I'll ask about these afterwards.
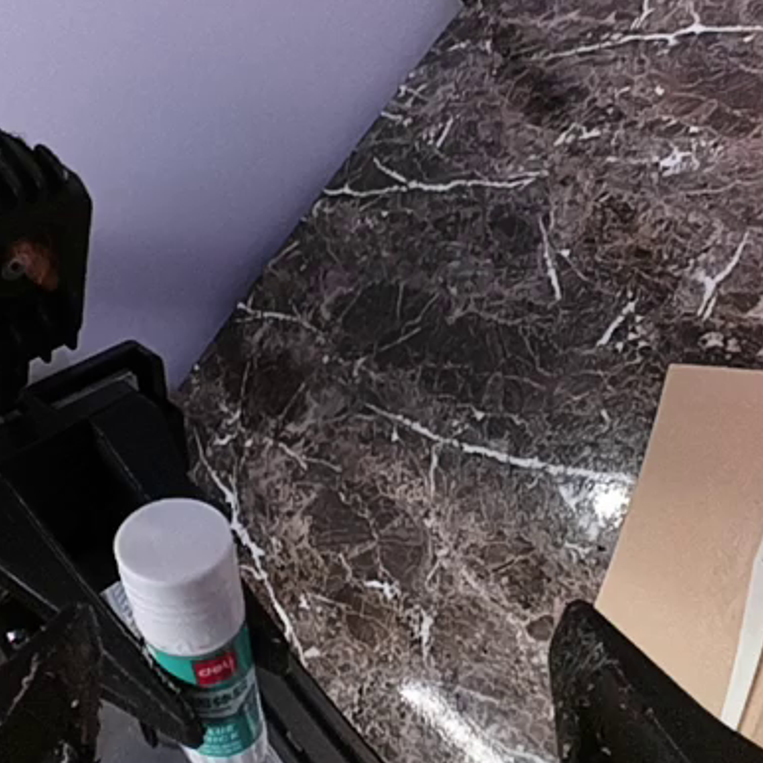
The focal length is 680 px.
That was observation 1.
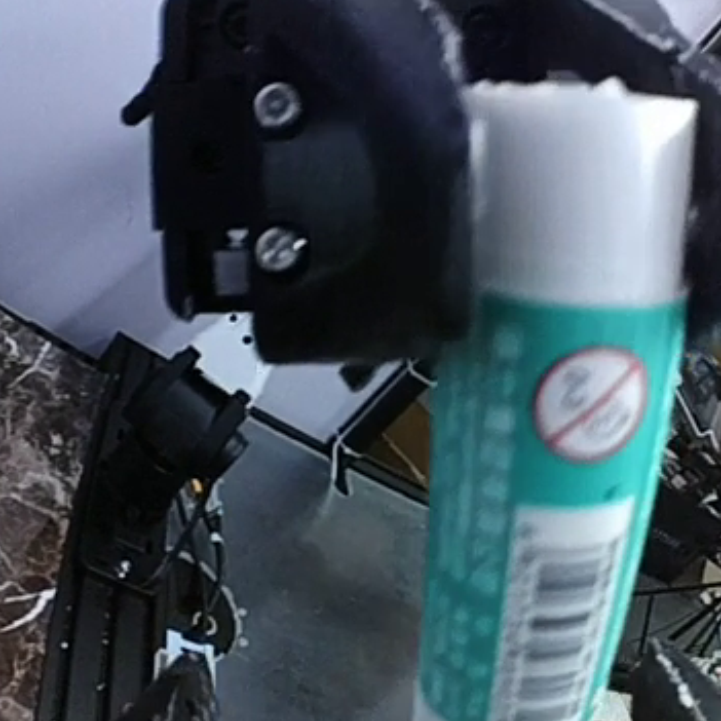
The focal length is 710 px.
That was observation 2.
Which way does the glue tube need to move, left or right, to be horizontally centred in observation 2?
left
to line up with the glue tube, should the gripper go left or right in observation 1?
left
